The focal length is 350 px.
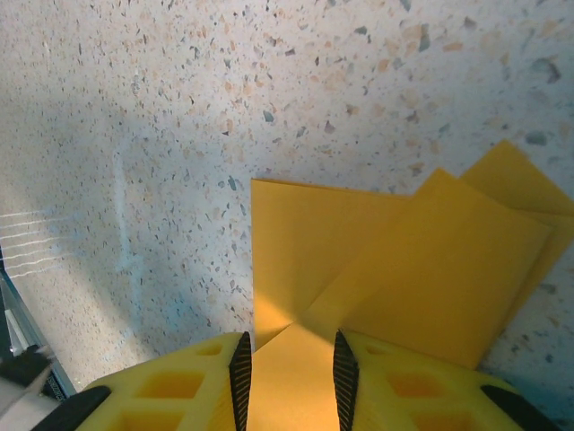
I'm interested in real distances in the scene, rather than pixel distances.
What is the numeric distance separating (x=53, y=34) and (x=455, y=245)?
0.247 m

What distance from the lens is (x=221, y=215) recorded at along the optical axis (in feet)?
0.399

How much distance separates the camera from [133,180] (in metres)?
0.165

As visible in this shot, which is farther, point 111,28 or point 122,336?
point 122,336

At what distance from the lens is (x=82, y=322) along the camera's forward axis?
276 millimetres

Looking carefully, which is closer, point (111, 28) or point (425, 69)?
point (425, 69)

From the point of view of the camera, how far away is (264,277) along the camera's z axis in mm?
111

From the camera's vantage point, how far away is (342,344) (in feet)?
0.276

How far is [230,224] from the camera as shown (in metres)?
0.119

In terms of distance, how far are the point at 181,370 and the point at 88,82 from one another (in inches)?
6.79

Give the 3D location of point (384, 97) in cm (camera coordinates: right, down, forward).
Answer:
(2.0, -2.6, 7.4)

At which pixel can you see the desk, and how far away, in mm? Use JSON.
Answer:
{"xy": [224, 108], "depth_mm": 111}

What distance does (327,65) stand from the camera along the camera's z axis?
0.270ft

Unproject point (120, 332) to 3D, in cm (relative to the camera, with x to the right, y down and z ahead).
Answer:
(-10.4, 7.0, 21.6)

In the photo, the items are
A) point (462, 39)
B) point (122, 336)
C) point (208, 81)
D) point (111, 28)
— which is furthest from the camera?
point (122, 336)

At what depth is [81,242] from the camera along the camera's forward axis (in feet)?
0.782

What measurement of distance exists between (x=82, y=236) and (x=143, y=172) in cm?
11.2

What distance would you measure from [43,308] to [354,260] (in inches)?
16.25
